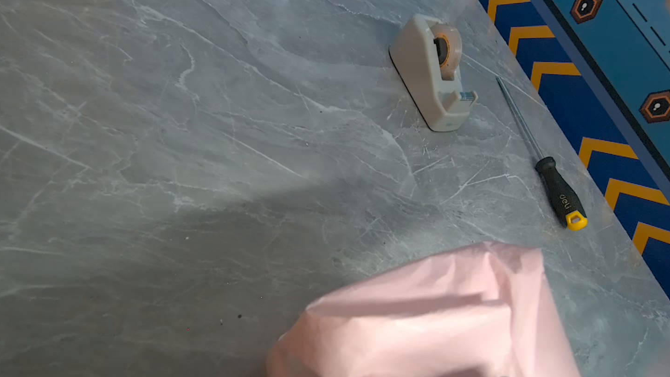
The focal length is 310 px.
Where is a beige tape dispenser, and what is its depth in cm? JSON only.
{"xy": [426, 48], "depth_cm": 33.6}
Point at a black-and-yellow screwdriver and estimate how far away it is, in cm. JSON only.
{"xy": [562, 195], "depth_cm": 40.1}
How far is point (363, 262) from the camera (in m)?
0.245
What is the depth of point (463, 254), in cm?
10.8
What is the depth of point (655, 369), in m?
0.383
